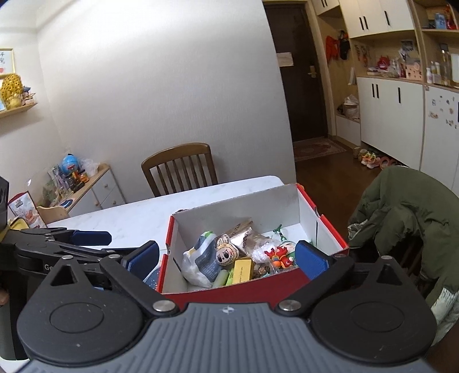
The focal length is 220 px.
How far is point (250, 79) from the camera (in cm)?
118.7
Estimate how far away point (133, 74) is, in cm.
111.0
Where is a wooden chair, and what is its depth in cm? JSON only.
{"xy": [181, 169], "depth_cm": 135.5}
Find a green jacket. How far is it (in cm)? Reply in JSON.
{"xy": [407, 212], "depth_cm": 46.8}
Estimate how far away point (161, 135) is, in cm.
130.9
